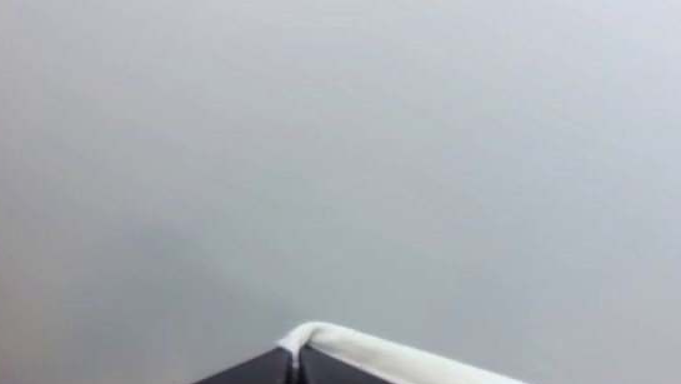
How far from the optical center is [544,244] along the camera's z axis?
1.356 feet

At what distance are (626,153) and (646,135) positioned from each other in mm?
39

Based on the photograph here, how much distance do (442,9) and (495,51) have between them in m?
0.064

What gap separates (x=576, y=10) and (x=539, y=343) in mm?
364

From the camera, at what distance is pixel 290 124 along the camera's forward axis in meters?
0.399

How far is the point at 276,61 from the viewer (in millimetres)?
391

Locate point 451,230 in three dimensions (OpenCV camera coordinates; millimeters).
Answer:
(109, 36, 411)

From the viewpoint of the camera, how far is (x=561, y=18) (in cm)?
38.4

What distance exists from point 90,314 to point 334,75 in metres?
0.379

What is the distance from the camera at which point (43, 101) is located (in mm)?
394

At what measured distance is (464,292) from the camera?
0.420m

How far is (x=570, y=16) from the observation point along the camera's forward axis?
0.383 metres

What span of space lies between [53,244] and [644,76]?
0.705 m

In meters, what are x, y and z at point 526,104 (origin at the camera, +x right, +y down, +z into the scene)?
(0.185, -0.090, 0.396)

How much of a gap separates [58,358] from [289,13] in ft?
1.628

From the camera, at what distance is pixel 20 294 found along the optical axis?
42.5cm

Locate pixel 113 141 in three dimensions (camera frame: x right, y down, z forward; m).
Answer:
(-0.232, -0.057, 0.401)

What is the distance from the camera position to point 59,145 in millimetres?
401
